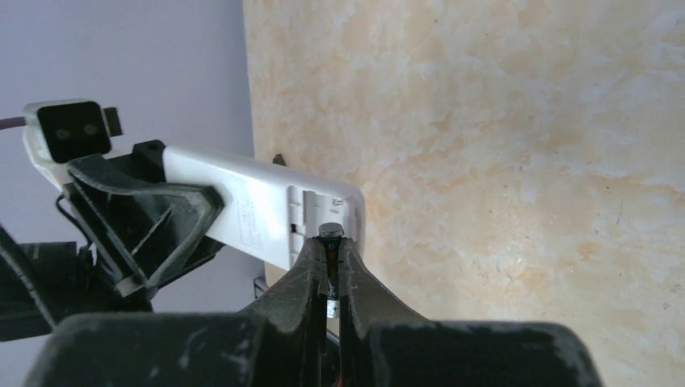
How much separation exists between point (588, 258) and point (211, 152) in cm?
25.9

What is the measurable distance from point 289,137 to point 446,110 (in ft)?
1.013

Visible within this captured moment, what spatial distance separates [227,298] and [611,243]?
28.08 inches

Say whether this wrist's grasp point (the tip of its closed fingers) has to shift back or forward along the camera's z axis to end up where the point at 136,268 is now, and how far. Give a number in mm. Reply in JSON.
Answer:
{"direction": "forward", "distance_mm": 68}

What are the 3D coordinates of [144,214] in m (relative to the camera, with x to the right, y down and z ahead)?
(-0.124, 0.012, 0.218)

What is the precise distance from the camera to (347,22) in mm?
416

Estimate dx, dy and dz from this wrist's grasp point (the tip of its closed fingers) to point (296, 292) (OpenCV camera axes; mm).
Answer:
(-8, 4, -62)

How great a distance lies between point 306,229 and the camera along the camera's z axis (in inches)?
6.68

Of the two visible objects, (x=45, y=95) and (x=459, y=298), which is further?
(x=45, y=95)

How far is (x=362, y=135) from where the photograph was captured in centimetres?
42.2

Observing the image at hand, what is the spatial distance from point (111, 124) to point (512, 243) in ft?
1.108

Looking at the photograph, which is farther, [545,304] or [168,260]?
[545,304]

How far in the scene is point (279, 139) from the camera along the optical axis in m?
0.600

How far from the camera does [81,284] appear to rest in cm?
27.8

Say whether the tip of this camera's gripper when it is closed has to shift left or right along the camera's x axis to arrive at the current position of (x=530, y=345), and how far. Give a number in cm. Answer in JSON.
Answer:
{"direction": "right", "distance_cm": 2.1}

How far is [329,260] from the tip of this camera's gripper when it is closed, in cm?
3.6

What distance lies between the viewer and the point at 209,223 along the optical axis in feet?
0.649

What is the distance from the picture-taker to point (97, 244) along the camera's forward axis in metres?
0.230

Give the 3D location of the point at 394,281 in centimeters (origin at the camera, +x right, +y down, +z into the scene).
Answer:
(6.1, 10.1, 41.0)

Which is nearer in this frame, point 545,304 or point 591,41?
point 591,41

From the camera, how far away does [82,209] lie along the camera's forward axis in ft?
0.756

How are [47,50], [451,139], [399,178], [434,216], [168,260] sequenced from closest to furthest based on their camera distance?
[168,260], [451,139], [434,216], [399,178], [47,50]

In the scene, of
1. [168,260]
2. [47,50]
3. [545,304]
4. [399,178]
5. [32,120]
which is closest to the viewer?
[168,260]

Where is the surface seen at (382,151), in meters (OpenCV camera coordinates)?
(0.045, -0.051, 0.396)

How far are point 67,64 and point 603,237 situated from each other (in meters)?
0.745

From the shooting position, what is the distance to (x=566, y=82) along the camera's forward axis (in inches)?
9.37

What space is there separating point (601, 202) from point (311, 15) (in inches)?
16.28
